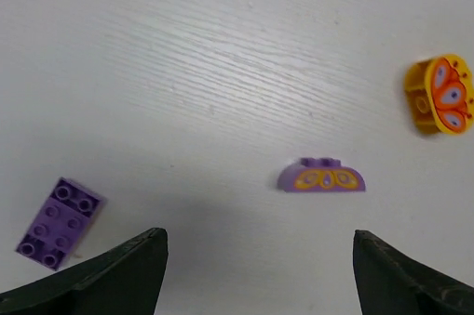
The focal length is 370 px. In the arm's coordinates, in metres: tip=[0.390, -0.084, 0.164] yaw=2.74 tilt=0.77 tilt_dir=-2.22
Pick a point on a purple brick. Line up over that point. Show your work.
Purple brick: pixel (70, 207)
Spot straight below the gripper: (223, 191)
Gap right in the picture ≈ -0.110 m
Gap up in the picture ≈ -0.007 m
Picture right, in the arm's axes = (cos(yaw), sin(yaw)) = (cos(2.74), sin(2.74)) = (-0.920, 0.391)
Picture up, in the arm's axes = (-sin(yaw), cos(yaw)) = (-0.391, -0.920)
Move = gap right × picture right + gap up × picture up = -0.110 × (-0.920, 0.391) + (-0.007) × (-0.391, -0.920) = (0.104, -0.037) m
Goal = tip + move = (0.390, -0.084) + (0.104, -0.037) = (0.494, -0.121) m
Distance to move = √(0.104² + (-0.037)²) = 0.110 m
Lined up to begin with (within 0.02 m)? 0.110 ≥ 0.02, so no
